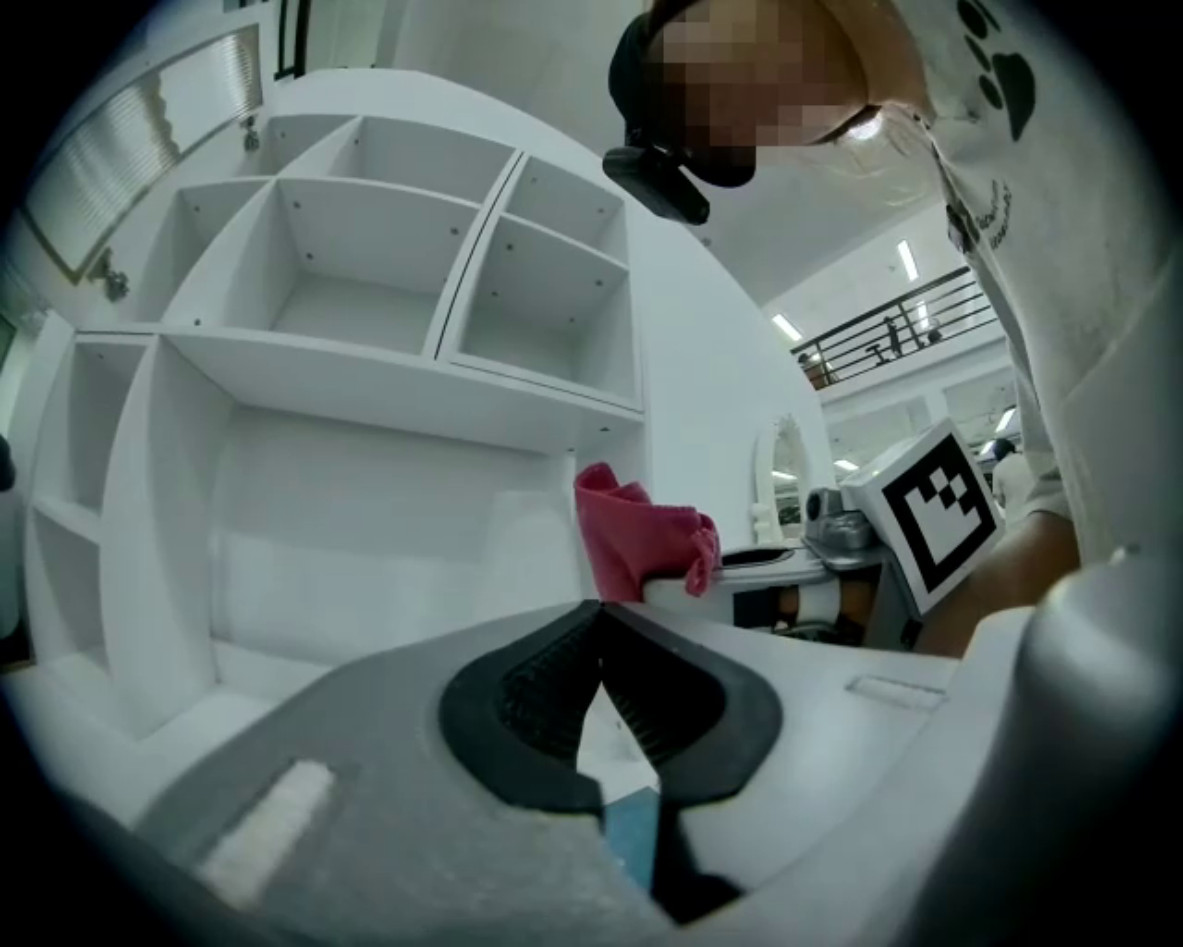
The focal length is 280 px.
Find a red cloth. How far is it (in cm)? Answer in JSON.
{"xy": [634, 541], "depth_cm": 15.3}
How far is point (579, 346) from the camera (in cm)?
61.9
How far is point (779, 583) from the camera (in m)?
0.108
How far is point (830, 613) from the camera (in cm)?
9.7
